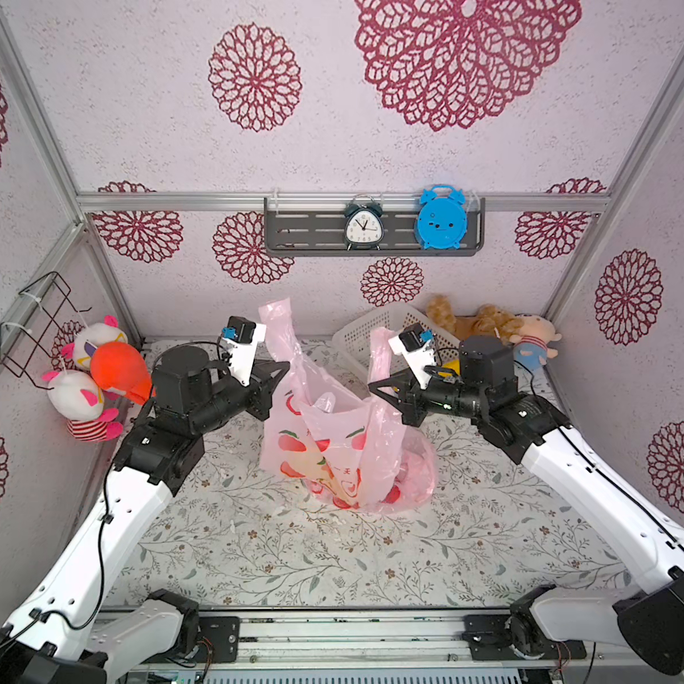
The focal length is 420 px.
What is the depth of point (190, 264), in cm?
109.1
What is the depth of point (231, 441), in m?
1.023
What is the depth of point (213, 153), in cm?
87.9
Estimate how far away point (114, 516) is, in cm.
44.8
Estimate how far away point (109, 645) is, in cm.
49.1
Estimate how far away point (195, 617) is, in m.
0.678
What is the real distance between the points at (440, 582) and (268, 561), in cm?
33.8
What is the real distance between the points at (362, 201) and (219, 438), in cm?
64.0
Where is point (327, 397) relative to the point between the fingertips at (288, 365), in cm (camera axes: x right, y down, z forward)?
6.2, 5.0, -3.1
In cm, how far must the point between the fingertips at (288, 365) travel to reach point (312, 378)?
8.5
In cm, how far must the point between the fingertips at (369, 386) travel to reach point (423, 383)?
10.3
